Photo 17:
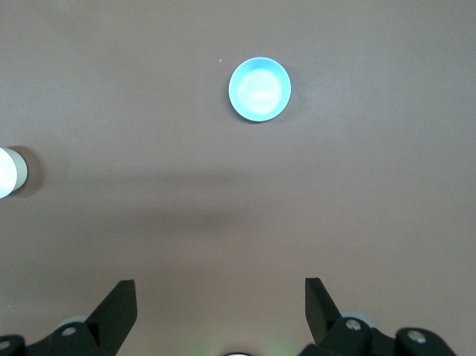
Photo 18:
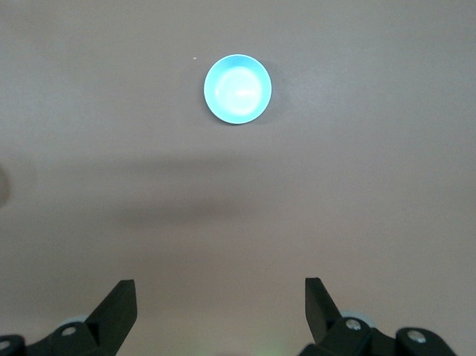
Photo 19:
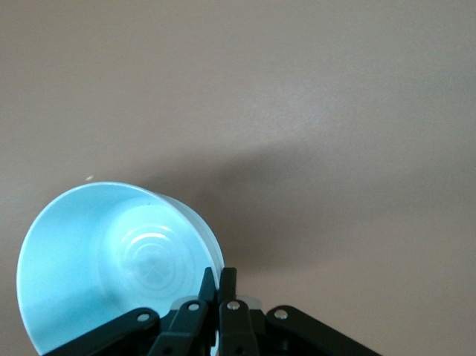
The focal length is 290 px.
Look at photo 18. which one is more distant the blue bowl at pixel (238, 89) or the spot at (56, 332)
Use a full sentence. Out of the blue bowl at pixel (238, 89) and the spot at (56, 332), the one further from the camera is the blue bowl at pixel (238, 89).
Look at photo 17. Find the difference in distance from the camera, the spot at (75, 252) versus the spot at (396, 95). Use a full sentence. Subtracting the depth of the spot at (396, 95) from that of the spot at (75, 252) gives 0.107 m.
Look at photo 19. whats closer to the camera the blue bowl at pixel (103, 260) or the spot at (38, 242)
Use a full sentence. Of the blue bowl at pixel (103, 260) and the spot at (38, 242), the lower depth value goes to the spot at (38, 242).
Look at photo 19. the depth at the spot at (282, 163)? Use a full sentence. Along the camera's viewing axis, the spot at (282, 163) is 0.267 m out.
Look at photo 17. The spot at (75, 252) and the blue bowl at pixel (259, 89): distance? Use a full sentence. The direct distance between the spot at (75, 252) and the blue bowl at pixel (259, 89) works out to 0.577 m.
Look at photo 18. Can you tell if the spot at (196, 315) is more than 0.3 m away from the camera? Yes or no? Yes
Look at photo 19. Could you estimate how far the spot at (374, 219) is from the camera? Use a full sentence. From where the picture was taken, the spot at (374, 219) is about 0.271 m away.
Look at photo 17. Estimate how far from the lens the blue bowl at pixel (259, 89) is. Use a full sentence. Measured from the camera, the blue bowl at pixel (259, 89) is 0.595 m away.
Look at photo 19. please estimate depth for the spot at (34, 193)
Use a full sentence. Looking through the camera, the spot at (34, 193) is about 0.275 m away.
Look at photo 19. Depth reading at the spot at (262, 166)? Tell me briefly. The depth of the spot at (262, 166) is 0.267 m.
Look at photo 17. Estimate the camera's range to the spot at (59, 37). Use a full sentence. From the lens, the spot at (59, 37) is about 0.604 m away.
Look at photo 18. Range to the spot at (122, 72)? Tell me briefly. The spot at (122, 72) sits 0.552 m from the camera.
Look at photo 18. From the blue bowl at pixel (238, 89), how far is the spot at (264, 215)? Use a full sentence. In the real scene, the blue bowl at pixel (238, 89) and the spot at (264, 215) are separated by 0.258 m, point to point.
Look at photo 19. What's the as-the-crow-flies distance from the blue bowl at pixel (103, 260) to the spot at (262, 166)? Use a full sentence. Taking depth into account, the blue bowl at pixel (103, 260) and the spot at (262, 166) are 0.151 m apart.
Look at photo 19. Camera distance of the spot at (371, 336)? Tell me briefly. The camera depth at the spot at (371, 336) is 0.284 m.
